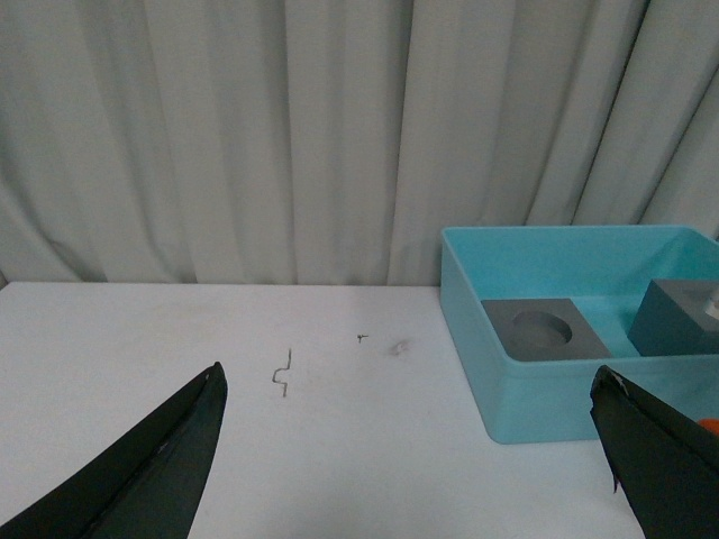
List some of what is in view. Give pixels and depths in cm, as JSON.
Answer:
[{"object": "light blue plastic box", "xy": [528, 411], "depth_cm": 36.5}]

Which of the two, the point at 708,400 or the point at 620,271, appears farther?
the point at 620,271

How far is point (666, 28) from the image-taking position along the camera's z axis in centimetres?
42.8

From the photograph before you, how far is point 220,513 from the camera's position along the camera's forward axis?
0.338 m

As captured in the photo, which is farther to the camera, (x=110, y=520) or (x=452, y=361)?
(x=452, y=361)

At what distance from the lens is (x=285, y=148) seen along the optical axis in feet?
1.618

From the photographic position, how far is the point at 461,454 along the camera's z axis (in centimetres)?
38.6

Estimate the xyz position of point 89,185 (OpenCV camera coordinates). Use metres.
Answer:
(-0.307, -0.103, 0.507)

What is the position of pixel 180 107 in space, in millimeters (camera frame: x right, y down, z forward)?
(-183, -173, 456)

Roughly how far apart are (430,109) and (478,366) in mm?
261

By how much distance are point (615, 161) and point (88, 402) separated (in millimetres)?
612

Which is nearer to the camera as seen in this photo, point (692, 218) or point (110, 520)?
point (110, 520)

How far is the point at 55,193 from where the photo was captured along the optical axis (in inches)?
20.77

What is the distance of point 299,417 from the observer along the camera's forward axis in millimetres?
418

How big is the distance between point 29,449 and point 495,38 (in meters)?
0.566

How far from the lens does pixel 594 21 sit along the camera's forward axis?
1.404ft

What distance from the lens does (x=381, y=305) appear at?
1.866 feet

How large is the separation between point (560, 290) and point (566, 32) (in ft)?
0.988
